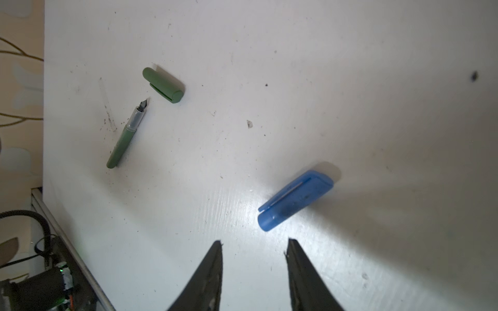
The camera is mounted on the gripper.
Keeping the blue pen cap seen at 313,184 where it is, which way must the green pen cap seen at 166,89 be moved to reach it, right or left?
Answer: right
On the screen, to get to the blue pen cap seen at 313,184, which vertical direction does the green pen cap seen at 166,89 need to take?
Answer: down
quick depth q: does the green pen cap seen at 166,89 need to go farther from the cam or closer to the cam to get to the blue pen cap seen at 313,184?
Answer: closer
